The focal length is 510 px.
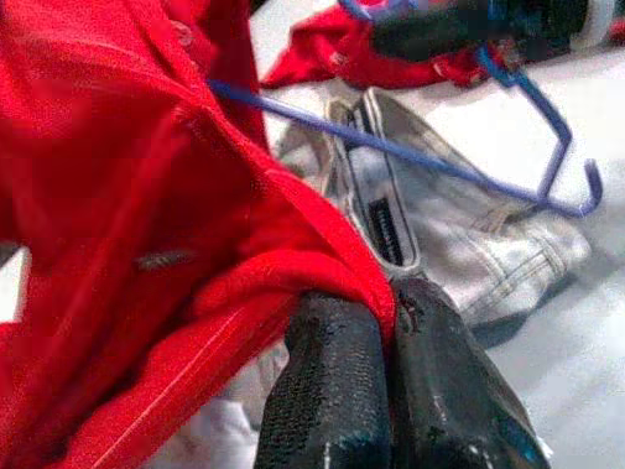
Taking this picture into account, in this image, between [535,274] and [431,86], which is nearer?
[535,274]

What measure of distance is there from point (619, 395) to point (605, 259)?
0.100 meters

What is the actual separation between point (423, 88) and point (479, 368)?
543 millimetres

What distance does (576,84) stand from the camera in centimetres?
47.7

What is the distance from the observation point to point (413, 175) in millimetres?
365

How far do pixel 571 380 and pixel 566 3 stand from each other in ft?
0.662

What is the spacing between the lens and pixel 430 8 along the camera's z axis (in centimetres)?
27.1

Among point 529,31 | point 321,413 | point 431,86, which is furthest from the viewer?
point 431,86

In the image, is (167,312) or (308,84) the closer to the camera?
(167,312)

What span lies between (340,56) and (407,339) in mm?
566

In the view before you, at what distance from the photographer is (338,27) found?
25.47 inches

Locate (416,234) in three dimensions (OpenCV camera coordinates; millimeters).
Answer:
(66, 0, 320)

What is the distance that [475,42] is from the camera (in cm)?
27.8

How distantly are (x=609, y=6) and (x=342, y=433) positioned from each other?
0.282m

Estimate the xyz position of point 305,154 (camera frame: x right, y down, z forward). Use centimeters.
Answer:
(-0.5, -5.6, 35.6)

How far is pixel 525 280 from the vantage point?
29.1 cm

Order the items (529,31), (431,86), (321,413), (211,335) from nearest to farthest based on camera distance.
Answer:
1. (321,413)
2. (211,335)
3. (529,31)
4. (431,86)

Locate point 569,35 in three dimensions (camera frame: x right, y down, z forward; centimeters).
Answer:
(13.9, -10.8, 27.1)

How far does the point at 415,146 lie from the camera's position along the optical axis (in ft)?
1.236

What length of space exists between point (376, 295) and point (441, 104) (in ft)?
1.622

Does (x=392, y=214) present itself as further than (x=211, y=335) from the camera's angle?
Yes

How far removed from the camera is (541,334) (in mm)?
300

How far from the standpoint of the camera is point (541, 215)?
0.319 m
